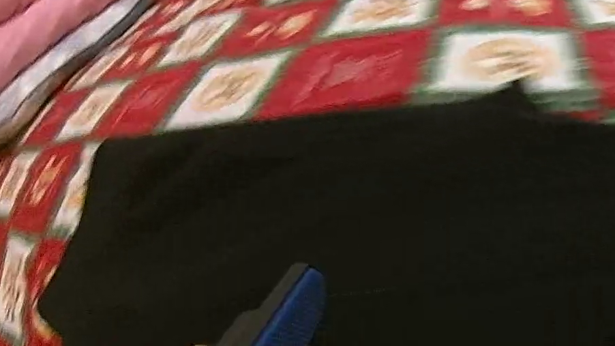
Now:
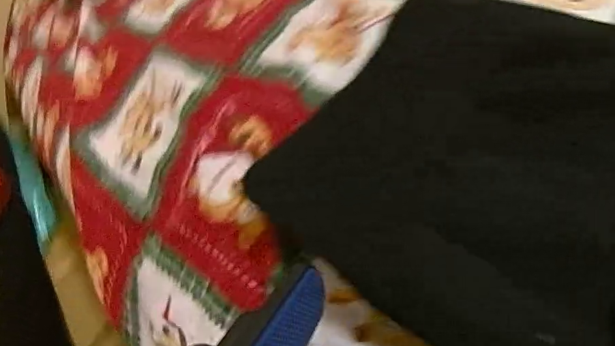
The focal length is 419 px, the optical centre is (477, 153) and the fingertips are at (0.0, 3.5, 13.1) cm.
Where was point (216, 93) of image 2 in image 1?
[37, 255]
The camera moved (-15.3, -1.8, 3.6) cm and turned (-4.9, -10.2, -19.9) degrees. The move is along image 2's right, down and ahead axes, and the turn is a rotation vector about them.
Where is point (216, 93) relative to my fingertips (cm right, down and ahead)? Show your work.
Same point in image 1: (37, 255)
Lens distortion: too large to triangulate
Estimated depth ≈ 18.1 cm
Right of the camera ≈ -13.2 cm
Down from the camera ≈ -3.0 cm
Offset = (right, down, depth) − fingertips = (-13.2, -3.0, 18.1) − (0.0, 3.5, 13.1) = (-13.2, -6.5, 5.0) cm
Between the fingers? no
